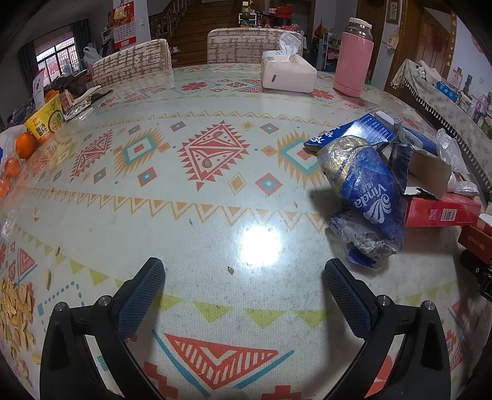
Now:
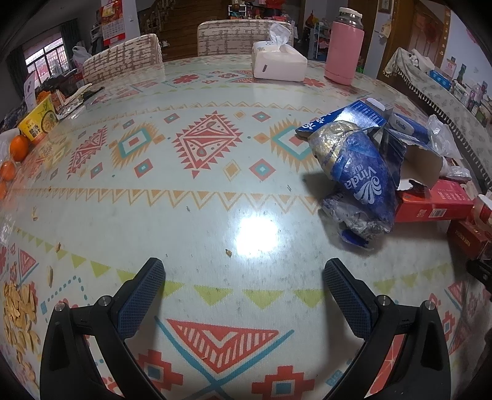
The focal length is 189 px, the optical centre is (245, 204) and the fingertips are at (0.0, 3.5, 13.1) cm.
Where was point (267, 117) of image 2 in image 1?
[275, 129]
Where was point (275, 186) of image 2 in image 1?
[281, 202]
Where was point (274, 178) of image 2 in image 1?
[280, 193]
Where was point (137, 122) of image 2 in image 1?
[143, 128]
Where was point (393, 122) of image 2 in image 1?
[402, 136]
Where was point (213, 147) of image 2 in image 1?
[219, 158]
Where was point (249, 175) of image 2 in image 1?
[255, 190]
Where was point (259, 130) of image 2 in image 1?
[266, 142]
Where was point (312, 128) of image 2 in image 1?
[321, 142]
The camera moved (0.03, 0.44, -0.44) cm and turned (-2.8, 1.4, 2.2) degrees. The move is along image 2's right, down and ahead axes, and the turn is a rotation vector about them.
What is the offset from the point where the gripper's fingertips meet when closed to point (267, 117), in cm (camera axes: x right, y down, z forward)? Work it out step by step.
Match in image 1: (275, 129)
Lens distortion: small
With the camera's turn undone = (275, 129) rotated by (2.8, -1.4, -2.2) degrees = (268, 117)
Parallax in x = 268 − 267 = 1 px, too small to triangulate
Depth ≈ 21.0 cm
Right of the camera ≈ 2.6 cm
Down from the camera ≈ -10.5 cm
From the fingertips = (right, down, depth) − fingertips = (2.6, -10.5, 21.0) − (0.0, 3.5, 13.1) = (2.6, -14.0, 7.9) cm
Is that point where the fingertips would close? no
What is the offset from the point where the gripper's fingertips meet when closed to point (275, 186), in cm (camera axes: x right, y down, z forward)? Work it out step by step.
Match in image 1: (281, 202)
Lens distortion: small
With the camera's turn undone = (281, 202) rotated by (2.8, -1.4, -2.2) degrees = (276, 191)
Parallax in y = 191 − 186 = 5 px, too small to triangulate
Depth ≈ 15.1 cm
Right of the camera = (x − centre x) × depth ÷ focal length = (275 − 245) × 15.1 ÷ 189 = 2.4 cm
Down from the camera = (y − centre y) × depth ÷ focal length = (186 − 204) × 15.1 ÷ 189 = -1.4 cm
From the fingertips = (right, down, depth) − fingertips = (2.4, -1.4, 15.1) − (0.0, 3.5, 13.1) = (2.4, -4.9, 2.0) cm
Is that point where the fingertips would close? no
